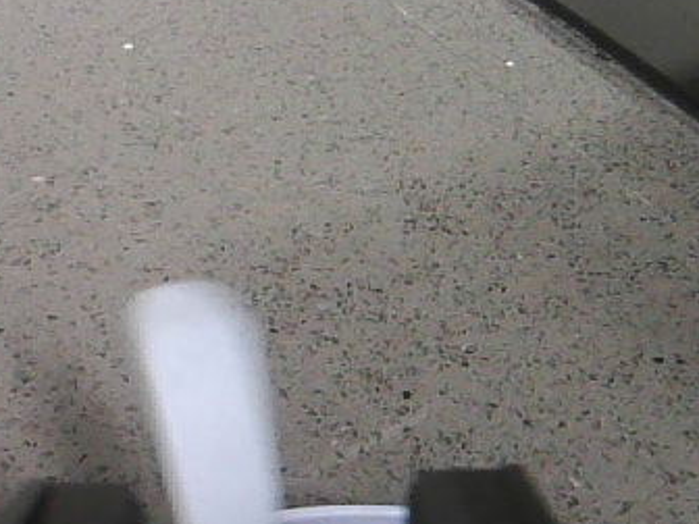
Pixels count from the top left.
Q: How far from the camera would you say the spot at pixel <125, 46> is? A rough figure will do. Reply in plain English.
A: Its depth is about 0.40 m.
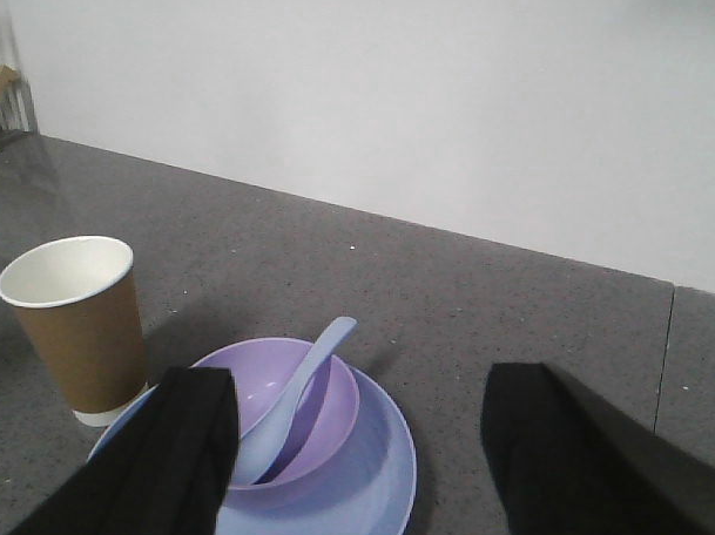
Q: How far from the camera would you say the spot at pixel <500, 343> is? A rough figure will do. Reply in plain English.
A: Its depth is about 0.54 m.
